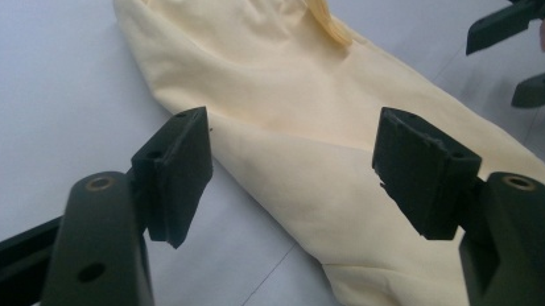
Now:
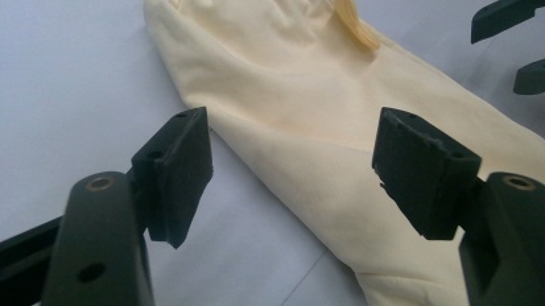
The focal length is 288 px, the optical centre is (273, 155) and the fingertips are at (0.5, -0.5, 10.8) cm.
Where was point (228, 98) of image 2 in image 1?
[198, 93]
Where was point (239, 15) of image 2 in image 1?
[209, 10]
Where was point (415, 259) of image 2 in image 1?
[378, 249]
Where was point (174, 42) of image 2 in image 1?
[143, 37]
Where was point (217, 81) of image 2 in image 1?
[186, 75]
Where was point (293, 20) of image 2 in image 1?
[266, 17]
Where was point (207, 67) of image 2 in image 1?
[176, 62]
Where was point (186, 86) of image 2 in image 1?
[156, 81]
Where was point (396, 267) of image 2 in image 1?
[360, 257]
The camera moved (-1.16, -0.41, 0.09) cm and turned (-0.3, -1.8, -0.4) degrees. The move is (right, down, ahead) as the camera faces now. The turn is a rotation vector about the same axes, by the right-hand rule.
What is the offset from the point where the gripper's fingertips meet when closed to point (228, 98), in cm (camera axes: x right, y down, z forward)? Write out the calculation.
Match in image 1: (198, 93)
Lens distortion: small
With the camera's turn undone = (198, 93) rotated by (0.3, 1.8, 0.4) degrees = (208, 91)
Shift in x = 208 − 228 = -20 px
Pixels from centre = 208 − 273 = -65 px
Depth = (focal length × move right − pixels from centre × move ahead) ÷ shift = (288 × (-1.16) − (-65) × 0.09) ÷ (-20) = (-334.08 − (-5.85)) ÷ (-20) = -328.23 ÷ (-20) = 16.4 cm
Right of the camera = (x − centre x) × depth ÷ focal length = (228 − 273) × 16.4 ÷ 288 = -2.6 cm
Down from the camera = (y − centre y) × depth ÷ focal length = (98 − 155) × 16.4 ÷ 288 = -3.2 cm
Offset = (right, down, depth) − fingertips = (-2.6, -3.2, 16.4) − (0.5, -0.5, 10.8) = (-3.1, -2.7, 5.6) cm
If I closed now, would that point be between the fingertips? no
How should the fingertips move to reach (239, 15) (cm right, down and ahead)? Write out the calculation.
Match in image 1: (209, 10)
Lens distortion: small
With the camera's turn undone = (209, 10) rotated by (0.3, 1.8, 0.4) degrees = (219, 9)
Shift in x = 219 − 239 = -20 px
Pixels from centre = 219 − 273 = -54 px
Depth = (focal length × move right − pixels from centre × move ahead) ÷ shift = (288 × (-1.16) − (-54) × 0.09) ÷ (-20) = (-334.08 − (-4.86)) ÷ (-20) = -329.22 ÷ (-20) = 16.5 cm
Right of the camera = (x − centre x) × depth ÷ focal length = (239 − 273) × 16.5 ÷ 288 = -1.9 cm
Down from the camera = (y − centre y) × depth ÷ focal length = (15 − 155) × 16.5 ÷ 288 = -8.0 cm
Offset = (right, down, depth) − fingertips = (-1.9, -8.0, 16.5) − (0.5, -0.5, 10.8) = (-2.4, -7.5, 5.7) cm
If I closed now, would that point be between the fingertips? no
